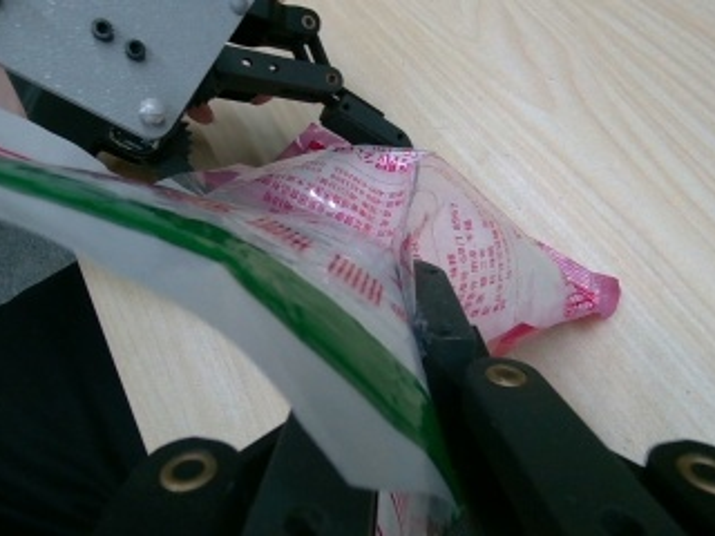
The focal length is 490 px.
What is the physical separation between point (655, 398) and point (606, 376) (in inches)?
0.74

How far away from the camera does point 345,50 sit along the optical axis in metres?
0.263

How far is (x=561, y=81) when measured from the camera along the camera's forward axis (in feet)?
0.783

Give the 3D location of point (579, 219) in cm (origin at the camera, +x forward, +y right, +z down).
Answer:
(21.4, 9.8, -2.1)

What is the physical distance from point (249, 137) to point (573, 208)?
16.2 centimetres

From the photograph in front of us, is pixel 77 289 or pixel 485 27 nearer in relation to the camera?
pixel 485 27

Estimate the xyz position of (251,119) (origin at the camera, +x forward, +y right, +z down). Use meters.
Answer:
(0.256, -0.056, -0.079)

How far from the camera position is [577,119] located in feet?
0.756

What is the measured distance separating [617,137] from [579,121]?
0.018 metres

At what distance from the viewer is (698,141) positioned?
0.717 ft

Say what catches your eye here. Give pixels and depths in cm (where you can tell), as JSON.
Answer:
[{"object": "table", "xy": [662, 135], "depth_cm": 22.2}, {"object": "packet", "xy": [483, 257]}, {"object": "green band", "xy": [267, 286]}]

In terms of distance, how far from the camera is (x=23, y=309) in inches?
13.03

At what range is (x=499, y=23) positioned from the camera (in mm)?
255

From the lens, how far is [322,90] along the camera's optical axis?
18.0 cm

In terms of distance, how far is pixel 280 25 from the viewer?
0.177m

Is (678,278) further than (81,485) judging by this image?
No

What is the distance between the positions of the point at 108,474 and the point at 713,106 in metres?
0.383
